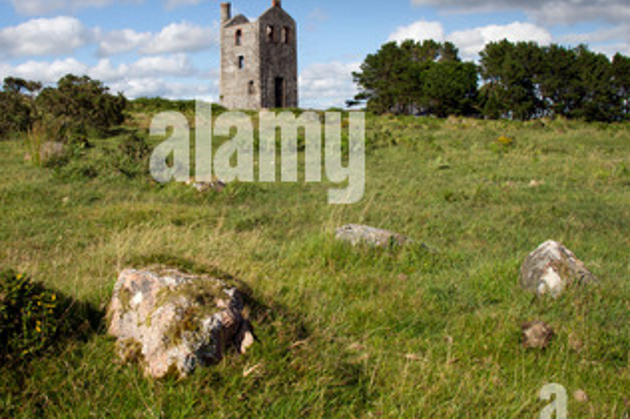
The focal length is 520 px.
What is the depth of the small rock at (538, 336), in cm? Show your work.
Edge pixels: (521, 335), (554, 335)
Real size ≈ 25.0 cm
Size in the image = 554 − 521 = 33 px
Distance from the camera = focal length × real size / size in the image = 520 × 25.0 / 33 = 393.9 cm
